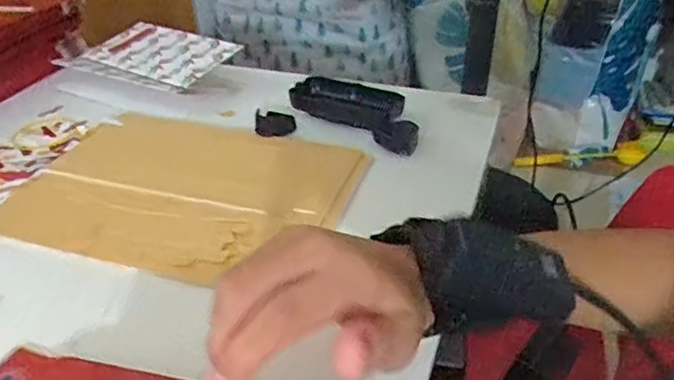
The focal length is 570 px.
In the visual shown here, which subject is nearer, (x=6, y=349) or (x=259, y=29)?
(x=6, y=349)

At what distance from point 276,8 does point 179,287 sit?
1.112 metres

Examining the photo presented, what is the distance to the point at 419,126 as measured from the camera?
1.740 feet

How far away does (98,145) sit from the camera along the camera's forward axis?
1.661 feet

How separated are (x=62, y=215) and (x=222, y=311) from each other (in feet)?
0.864

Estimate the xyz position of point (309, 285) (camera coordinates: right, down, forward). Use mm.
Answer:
(-11, 36, 218)

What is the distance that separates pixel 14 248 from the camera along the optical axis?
0.398 metres

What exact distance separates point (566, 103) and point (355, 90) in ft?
3.507

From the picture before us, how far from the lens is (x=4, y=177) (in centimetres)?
47.7

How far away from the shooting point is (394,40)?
1411mm

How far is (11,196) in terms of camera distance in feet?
1.481

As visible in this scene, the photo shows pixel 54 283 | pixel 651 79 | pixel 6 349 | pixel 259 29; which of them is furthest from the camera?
pixel 651 79

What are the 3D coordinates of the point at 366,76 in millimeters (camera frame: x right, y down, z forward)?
(75, -287, 1446)

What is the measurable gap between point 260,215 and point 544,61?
108.2cm

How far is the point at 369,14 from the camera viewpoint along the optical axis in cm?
135.1

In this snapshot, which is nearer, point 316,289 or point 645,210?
point 316,289

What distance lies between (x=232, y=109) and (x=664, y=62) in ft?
4.454

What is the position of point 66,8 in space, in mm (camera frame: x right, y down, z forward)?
(-319, -215, 676)

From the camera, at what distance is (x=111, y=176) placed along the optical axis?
0.469m

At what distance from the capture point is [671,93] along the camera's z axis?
154.4 centimetres

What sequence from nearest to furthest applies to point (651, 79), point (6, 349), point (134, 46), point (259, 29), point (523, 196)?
point (6, 349) → point (134, 46) → point (523, 196) → point (259, 29) → point (651, 79)

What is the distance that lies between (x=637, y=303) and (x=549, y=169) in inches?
47.83
